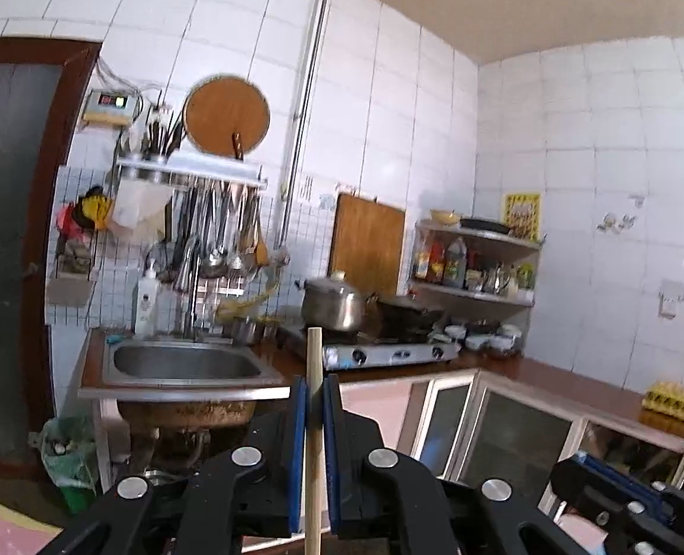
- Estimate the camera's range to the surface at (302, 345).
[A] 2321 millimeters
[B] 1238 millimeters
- [B]
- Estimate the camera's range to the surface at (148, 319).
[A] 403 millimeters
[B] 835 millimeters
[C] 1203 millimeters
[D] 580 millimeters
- [C]
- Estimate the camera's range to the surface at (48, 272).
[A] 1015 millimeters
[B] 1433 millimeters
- [A]
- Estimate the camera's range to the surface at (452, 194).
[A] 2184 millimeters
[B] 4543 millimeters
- [A]
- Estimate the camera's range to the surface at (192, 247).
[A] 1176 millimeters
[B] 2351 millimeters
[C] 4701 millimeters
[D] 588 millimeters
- [A]
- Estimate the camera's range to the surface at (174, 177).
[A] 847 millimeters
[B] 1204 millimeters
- [B]
